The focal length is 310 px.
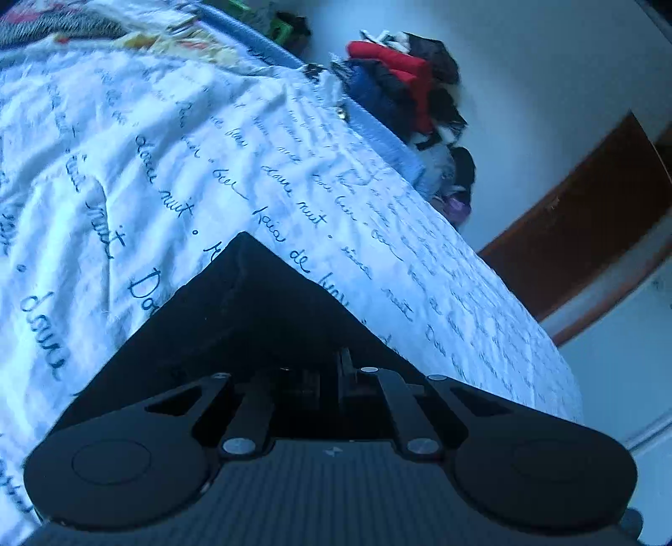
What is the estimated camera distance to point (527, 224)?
206.5 cm

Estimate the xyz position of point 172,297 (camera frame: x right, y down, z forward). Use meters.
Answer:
(-0.090, 0.009, 0.161)

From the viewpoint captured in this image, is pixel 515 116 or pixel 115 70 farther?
pixel 515 116

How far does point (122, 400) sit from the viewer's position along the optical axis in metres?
0.111

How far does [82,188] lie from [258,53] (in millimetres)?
1067

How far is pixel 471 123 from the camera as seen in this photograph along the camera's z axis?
1969 mm

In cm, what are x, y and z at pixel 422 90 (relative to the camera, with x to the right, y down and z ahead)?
(52.0, -109.7, 148.9)

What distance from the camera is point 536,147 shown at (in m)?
1.831

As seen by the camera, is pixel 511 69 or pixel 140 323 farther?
pixel 511 69

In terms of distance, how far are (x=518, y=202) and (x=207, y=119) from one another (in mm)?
2417

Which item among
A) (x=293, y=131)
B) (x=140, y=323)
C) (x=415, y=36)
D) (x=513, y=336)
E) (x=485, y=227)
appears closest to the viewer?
(x=140, y=323)

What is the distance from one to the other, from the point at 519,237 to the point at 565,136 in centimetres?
92.6

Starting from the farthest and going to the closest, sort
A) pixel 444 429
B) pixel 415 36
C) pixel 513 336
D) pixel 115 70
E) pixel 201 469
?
pixel 415 36 → pixel 513 336 → pixel 115 70 → pixel 444 429 → pixel 201 469

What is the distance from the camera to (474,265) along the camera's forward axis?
0.600m

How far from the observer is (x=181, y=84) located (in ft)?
0.988

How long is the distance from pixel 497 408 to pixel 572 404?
73.4 centimetres

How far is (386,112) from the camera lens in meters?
1.516

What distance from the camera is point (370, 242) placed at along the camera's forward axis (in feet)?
1.180

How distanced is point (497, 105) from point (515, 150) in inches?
14.80

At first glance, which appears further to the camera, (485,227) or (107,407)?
(485,227)

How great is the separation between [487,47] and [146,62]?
246.1 centimetres

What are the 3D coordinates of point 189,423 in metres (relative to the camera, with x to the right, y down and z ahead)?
(-0.033, 0.033, 0.063)

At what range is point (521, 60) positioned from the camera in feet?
5.154
